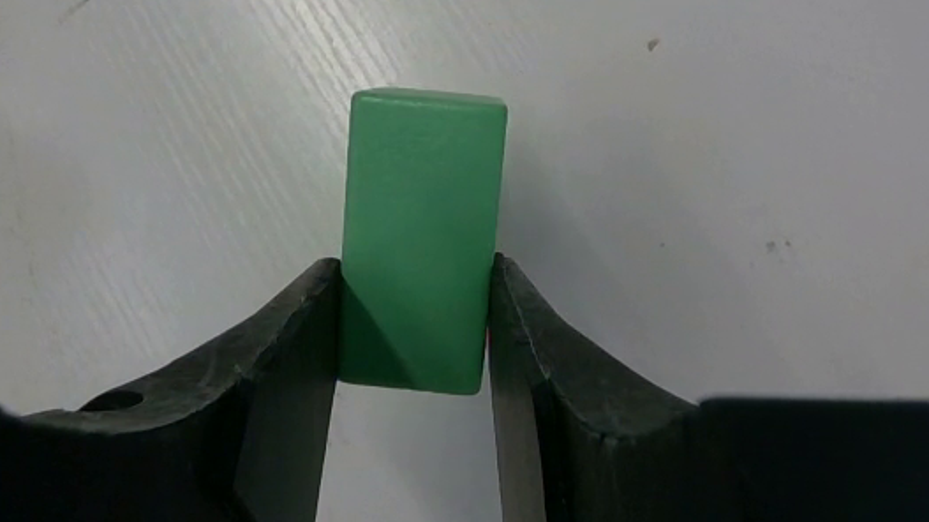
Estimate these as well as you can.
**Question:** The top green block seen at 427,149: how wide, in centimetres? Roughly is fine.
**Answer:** Around 3 cm.

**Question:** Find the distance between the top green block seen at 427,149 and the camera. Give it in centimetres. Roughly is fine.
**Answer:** Around 13 cm.

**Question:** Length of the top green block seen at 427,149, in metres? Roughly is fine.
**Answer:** Around 0.06 m.

